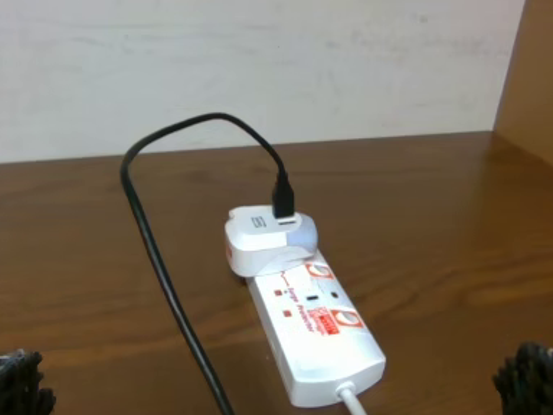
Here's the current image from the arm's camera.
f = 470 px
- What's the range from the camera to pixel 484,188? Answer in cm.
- 55.7 centimetres.
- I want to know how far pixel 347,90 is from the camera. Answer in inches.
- 25.4 inches.
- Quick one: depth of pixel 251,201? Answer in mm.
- 501 millimetres.
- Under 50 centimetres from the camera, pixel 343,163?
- No.
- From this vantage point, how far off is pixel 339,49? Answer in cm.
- 61.4 centimetres.
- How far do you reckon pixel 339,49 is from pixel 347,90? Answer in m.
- 0.056 metres.
